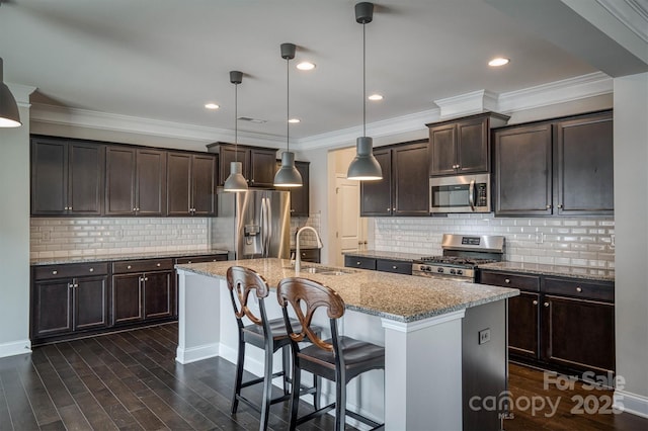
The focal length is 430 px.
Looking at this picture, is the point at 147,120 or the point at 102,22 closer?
the point at 102,22

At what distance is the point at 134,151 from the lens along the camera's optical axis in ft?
17.9

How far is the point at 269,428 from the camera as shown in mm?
2738

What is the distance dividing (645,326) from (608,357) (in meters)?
0.56

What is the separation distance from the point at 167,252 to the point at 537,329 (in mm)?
4461

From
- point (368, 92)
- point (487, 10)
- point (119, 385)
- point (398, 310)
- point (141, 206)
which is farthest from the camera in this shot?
point (141, 206)

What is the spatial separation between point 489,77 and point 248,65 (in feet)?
7.22

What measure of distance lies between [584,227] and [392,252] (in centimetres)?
237

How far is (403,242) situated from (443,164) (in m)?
1.44

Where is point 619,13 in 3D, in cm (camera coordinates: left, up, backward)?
(-172, 118, -250)

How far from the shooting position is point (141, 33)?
9.82 feet

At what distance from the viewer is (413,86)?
4.22 meters

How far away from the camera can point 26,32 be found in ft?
9.78

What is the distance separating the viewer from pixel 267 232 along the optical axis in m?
6.00

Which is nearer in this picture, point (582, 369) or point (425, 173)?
point (582, 369)

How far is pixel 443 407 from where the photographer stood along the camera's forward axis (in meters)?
2.20

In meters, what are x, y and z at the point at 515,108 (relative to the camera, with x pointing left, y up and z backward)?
(-2.04, 1.13, -4.55)

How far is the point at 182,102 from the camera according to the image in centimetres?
484

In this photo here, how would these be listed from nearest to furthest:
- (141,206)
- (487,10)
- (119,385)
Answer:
1. (487,10)
2. (119,385)
3. (141,206)

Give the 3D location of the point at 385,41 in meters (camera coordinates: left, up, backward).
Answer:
(-0.45, 1.27, -3.13)

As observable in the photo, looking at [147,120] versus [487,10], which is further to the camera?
[147,120]

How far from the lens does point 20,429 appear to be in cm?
273

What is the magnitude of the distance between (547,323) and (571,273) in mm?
481
